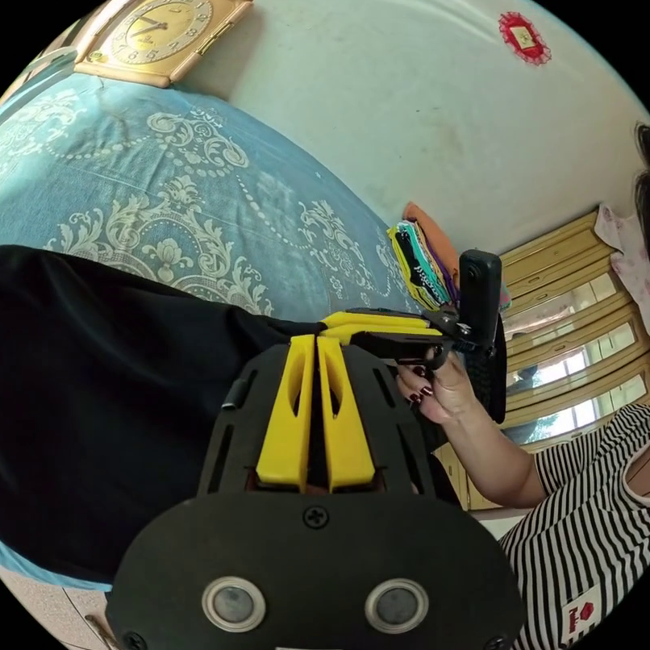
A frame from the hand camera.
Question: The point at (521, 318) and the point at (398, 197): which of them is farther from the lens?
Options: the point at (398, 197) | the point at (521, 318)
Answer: the point at (521, 318)

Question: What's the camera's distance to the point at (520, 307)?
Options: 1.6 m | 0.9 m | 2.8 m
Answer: 1.6 m

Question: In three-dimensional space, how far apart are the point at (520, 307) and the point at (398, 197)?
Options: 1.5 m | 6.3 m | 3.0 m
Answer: 1.5 m

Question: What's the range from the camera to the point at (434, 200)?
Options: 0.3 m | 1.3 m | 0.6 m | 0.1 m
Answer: 1.3 m

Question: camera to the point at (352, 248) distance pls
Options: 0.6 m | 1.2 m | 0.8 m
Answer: 0.8 m

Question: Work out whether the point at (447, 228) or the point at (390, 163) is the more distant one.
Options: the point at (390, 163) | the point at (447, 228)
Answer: the point at (447, 228)

